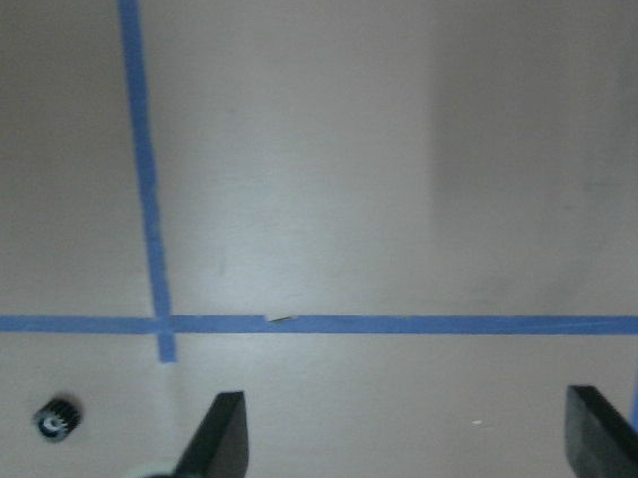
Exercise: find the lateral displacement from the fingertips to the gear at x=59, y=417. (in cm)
Lining my fingers up with the gear at x=59, y=417 takes a sideways move of 18.2 cm left.

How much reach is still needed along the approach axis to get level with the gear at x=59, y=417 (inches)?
Ignoring sideways offset, the gear at x=59, y=417 is ahead of the fingertips along the tool axis by 4.9 in.

